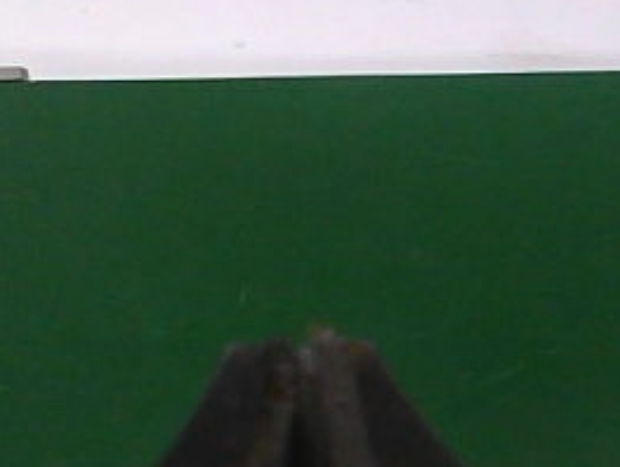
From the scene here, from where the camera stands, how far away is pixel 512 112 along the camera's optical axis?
383mm

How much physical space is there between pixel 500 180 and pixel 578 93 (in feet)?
0.157

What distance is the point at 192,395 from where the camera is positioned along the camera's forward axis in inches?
12.68

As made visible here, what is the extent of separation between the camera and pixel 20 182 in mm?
360

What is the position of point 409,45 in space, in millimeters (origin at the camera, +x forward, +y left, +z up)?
(494, -43, 81)

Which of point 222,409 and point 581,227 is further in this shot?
point 581,227

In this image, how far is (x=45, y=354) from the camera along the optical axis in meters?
0.327

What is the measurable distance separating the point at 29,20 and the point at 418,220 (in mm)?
222

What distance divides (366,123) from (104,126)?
85mm

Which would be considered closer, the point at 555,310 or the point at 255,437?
the point at 255,437

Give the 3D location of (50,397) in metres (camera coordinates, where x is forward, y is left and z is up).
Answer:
(0.320, 0.071, -0.045)

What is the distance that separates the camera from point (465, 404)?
0.323m

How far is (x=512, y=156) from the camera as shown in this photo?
37.2 centimetres

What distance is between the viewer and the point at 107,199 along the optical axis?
358mm

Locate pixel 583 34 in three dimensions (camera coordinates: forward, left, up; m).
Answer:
(0.503, -0.120, 0.087)

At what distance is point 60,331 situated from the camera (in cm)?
33.1

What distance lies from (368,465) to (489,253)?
27.1 cm

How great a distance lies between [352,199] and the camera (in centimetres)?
36.1

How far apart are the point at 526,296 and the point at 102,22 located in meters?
0.240

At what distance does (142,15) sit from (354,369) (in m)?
0.417
